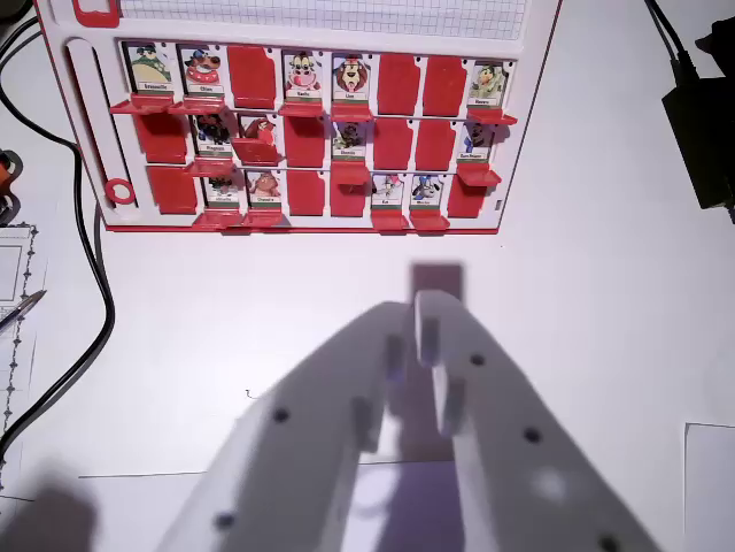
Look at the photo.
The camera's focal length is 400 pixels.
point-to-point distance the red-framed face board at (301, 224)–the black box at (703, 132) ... 37.1 centimetres
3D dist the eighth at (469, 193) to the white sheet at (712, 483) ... 30.3 centimetres
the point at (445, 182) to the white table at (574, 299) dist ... 15.0 centimetres
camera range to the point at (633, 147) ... 37.3 centimetres
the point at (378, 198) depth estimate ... 31.7 centimetres
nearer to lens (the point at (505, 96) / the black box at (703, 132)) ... The point at (505, 96)
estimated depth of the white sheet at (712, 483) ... 31.1 centimetres
